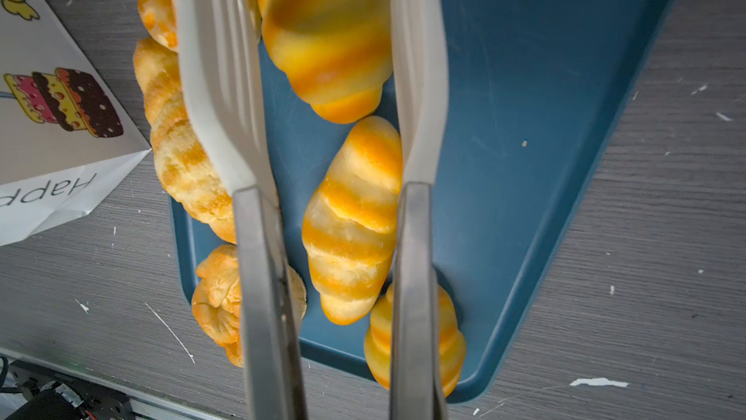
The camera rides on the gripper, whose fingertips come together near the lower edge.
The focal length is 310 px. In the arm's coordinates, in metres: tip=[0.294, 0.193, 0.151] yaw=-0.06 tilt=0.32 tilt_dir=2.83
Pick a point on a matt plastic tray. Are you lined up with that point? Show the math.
Matt plastic tray: at (552, 24)
Spot straight below the gripper: (347, 412)
Offset right in the picture ≈ 0.063 m
Offset up in the picture ≈ 0.116 m
Picture right, in the arm's axes = (cos(yaw), sin(yaw)) = (cos(-0.06), sin(-0.06)) = (0.998, -0.060)
Picture up, in the arm's axes = (-sin(yaw), cos(yaw)) = (0.060, 0.998)
Move = offset right × picture right + offset up × picture up = 0.063 × (0.998, -0.060) + 0.116 × (0.060, 0.998) = (0.070, 0.112) m
Target = tip + move = (0.294, 0.193) + (0.070, 0.112) = (0.364, 0.305) m
Distance to move = √(0.070² + 0.112²) = 0.132 m
Lined up (within 0.02 m)? 0.132 ≥ 0.02, so no
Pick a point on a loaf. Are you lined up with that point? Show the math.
Loaf: at (186, 172)
Spot straight below the gripper: (347, 412)
Offset right in the picture ≈ -0.124 m
Offset up in the picture ≈ 0.047 m
Picture right, in the arm's axes = (cos(yaw), sin(yaw)) = (cos(-0.06), sin(-0.06)) = (0.998, -0.060)
Picture up, in the arm's axes = (-sin(yaw), cos(yaw)) = (0.060, 0.998)
Move = offset right × picture right + offset up × picture up = -0.124 × (0.998, -0.060) + 0.047 × (0.060, 0.998) = (-0.121, 0.054) m
Target = tip + move = (0.294, 0.193) + (-0.121, 0.054) = (0.173, 0.247) m
Distance to move = √((-0.121)² + 0.054²) = 0.133 m
Lined up (within 0.02 m)? 0.133 ≥ 0.02, so no
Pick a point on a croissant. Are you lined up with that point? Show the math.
Croissant: at (348, 233)
Spot straight below the gripper: (347, 412)
Offset right in the picture ≈ -0.029 m
Offset up in the picture ≈ 0.016 m
Picture right, in the arm's axes = (cos(yaw), sin(yaw)) = (cos(-0.06), sin(-0.06)) = (0.998, -0.060)
Picture up, in the arm's axes = (-sin(yaw), cos(yaw)) = (0.060, 0.998)
Move = offset right × picture right + offset up × picture up = -0.029 × (0.998, -0.060) + 0.016 × (0.060, 0.998) = (-0.028, 0.018) m
Target = tip + move = (0.294, 0.193) + (-0.028, 0.018) = (0.266, 0.211) m
Distance to move = √((-0.028)² + 0.018²) = 0.033 m
Lined up (within 0.02 m)? 0.033 ≥ 0.02, so no
